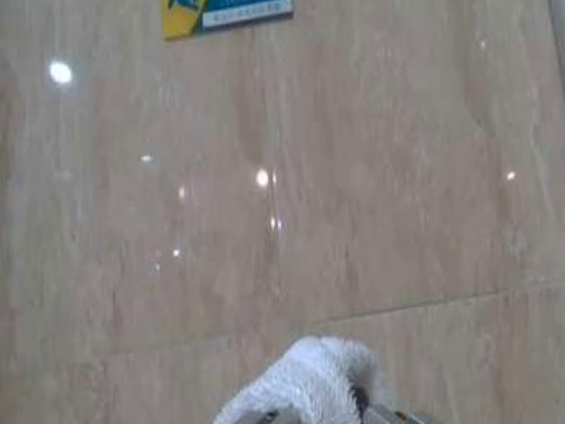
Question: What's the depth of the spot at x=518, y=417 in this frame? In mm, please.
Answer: About 342 mm from the camera.

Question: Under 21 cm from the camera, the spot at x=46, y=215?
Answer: No.

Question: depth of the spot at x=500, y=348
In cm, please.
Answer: About 35.2 cm.

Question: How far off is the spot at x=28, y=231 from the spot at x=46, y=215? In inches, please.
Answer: Around 0.7 in.

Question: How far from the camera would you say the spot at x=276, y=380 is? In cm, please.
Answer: 17.5 cm.

